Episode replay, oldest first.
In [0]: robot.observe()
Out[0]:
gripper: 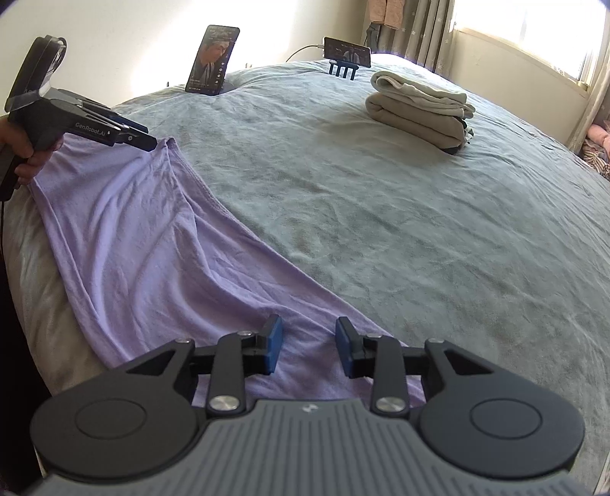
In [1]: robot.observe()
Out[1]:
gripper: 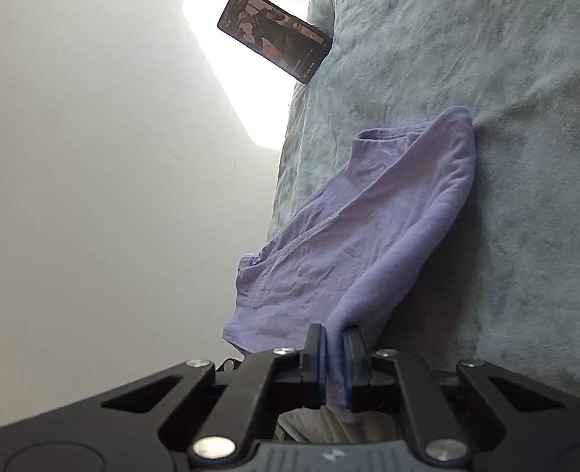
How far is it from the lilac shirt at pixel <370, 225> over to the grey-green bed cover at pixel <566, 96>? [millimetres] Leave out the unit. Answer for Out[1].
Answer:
155
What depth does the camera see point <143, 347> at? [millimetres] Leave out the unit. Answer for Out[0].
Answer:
142
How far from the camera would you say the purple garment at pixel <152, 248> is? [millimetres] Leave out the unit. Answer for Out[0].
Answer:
201
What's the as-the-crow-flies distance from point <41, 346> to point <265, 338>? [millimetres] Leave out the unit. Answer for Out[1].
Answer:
982
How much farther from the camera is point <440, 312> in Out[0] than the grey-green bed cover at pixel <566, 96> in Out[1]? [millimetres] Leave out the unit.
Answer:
70
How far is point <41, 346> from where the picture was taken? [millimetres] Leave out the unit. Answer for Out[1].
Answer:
966
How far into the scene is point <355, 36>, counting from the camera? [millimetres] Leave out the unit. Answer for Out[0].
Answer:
2017
